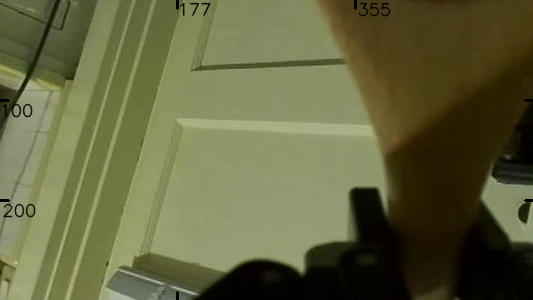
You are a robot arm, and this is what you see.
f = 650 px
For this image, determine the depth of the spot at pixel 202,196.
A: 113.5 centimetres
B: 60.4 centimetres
A
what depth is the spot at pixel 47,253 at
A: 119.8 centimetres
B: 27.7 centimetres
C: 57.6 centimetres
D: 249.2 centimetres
A
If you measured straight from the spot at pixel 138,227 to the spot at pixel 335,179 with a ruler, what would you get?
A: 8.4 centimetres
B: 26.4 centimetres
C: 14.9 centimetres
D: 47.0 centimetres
D
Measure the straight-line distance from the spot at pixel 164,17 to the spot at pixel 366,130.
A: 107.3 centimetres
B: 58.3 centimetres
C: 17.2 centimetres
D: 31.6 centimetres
B
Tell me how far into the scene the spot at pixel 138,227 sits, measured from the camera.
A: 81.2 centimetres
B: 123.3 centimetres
B
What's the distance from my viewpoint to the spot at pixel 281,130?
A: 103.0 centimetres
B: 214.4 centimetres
A
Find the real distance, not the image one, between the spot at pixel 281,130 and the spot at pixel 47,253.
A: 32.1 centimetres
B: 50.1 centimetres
B
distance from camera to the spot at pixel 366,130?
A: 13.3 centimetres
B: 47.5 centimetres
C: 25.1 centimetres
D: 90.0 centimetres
D
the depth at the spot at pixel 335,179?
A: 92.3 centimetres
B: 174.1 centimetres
A
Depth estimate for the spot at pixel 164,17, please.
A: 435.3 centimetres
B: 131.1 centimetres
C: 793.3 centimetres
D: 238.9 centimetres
B
